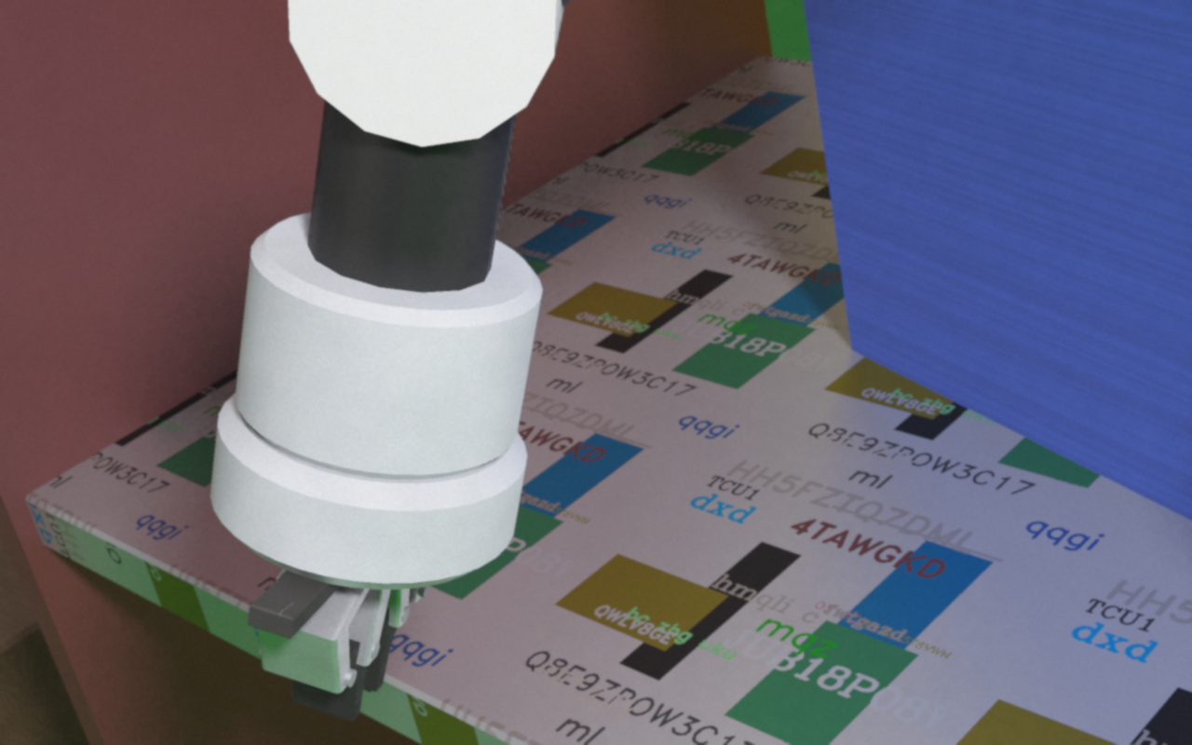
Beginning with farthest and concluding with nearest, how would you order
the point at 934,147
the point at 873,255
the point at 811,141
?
the point at 811,141 → the point at 873,255 → the point at 934,147

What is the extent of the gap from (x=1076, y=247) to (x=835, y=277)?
240 mm

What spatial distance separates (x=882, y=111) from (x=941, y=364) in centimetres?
11.5

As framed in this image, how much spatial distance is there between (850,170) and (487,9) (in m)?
0.416

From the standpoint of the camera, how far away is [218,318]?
93.0 centimetres

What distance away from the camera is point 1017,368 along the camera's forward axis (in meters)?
0.737

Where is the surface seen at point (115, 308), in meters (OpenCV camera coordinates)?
(-0.234, -0.031, 0.884)

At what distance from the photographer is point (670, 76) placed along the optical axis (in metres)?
1.142

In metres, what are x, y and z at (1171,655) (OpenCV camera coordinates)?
(0.197, 0.097, 0.620)

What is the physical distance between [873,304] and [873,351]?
27mm

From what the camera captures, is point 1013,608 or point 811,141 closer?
point 1013,608

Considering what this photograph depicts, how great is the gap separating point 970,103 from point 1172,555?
18.5cm

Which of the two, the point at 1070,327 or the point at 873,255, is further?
the point at 873,255

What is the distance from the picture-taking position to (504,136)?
0.423m

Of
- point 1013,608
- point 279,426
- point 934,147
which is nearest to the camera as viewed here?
point 279,426

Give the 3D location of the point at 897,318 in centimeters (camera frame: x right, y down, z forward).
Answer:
(13.3, -2.4, 79.8)

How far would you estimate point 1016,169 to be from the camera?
0.686 m

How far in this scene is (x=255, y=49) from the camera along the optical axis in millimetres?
912

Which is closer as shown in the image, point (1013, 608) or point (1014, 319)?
point (1013, 608)

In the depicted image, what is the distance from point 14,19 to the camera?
0.814 meters

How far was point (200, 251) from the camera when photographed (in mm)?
914

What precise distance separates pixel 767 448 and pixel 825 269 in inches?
6.49

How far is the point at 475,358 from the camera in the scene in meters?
0.425
